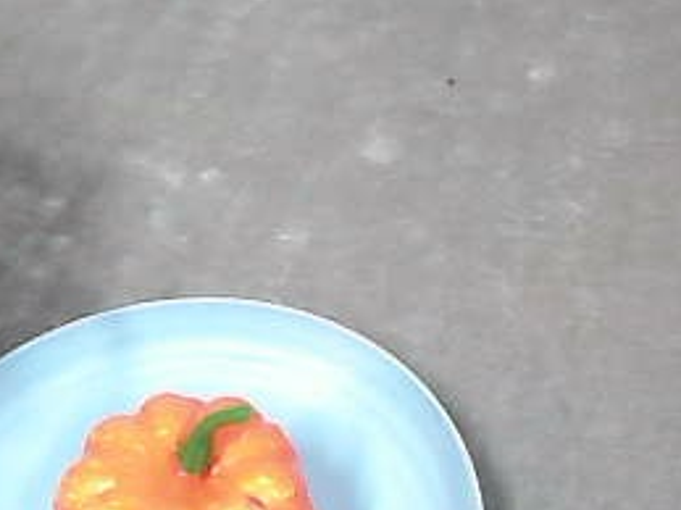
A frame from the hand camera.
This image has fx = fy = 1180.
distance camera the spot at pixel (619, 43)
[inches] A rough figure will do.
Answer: Maybe 22 in.
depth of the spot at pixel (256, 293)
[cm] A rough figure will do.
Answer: Close to 47 cm.
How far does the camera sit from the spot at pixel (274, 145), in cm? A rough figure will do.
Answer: The camera is 53 cm from the spot at pixel (274, 145).
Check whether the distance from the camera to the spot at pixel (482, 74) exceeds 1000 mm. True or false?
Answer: False.
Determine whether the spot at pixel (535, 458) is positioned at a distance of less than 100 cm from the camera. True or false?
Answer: True.
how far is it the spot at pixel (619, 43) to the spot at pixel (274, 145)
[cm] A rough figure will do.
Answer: It's about 17 cm.
